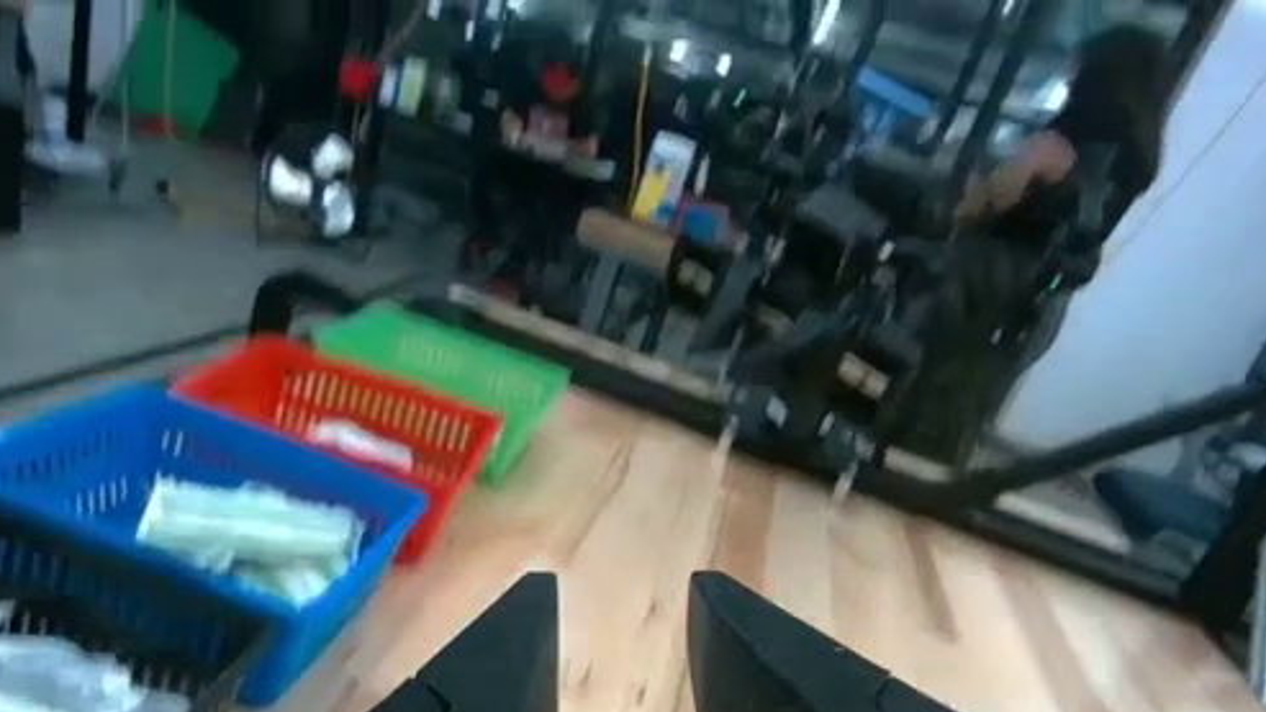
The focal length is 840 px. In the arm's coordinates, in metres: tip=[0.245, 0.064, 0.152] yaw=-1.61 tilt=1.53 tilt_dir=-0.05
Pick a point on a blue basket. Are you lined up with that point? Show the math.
Blue basket: at (65, 466)
Going straight down, the gripper lands: below the image
Offset right in the image ~ -0.196 m
Offset up in the image ~ 0.232 m
Image right, in the arm's axes = (cos(yaw), sin(yaw)) = (cos(-1.61), sin(-1.61)) = (-0.039, -0.999)
Image up, in the arm's axes = (-sin(yaw), cos(yaw)) = (0.999, -0.039)
Move = offset right * image right + offset up * image up = -0.196 * (-0.039, -0.999) + 0.232 * (0.999, -0.039) = (0.239, 0.187) m
Goal = tip + move = (0.245, 0.064) + (0.239, 0.187) = (0.484, 0.251) m
Distance to move = sqrt(0.239**2 + 0.187**2) = 0.303 m
Lined up (within 0.02 m)? 0.303 >= 0.02, so no
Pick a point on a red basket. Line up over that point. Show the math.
Red basket: at (281, 386)
Going straight down, the gripper lands: below the image
Offset right in the image ~ -0.151 m
Offset up in the image ~ 0.392 m
Image right, in the arm's axes = (cos(yaw), sin(yaw)) = (cos(-1.61), sin(-1.61)) = (-0.039, -0.999)
Image up, in the arm's axes = (-sin(yaw), cos(yaw)) = (0.999, -0.039)
Move = offset right * image right + offset up * image up = -0.151 * (-0.039, -0.999) + 0.392 * (0.999, -0.039) = (0.397, 0.136) m
Goal = tip + move = (0.245, 0.064) + (0.397, 0.136) = (0.642, 0.200) m
Distance to move = sqrt(0.397**2 + 0.136**2) = 0.420 m
Lined up before the move (within 0.02 m)? 0.420 >= 0.02, so no
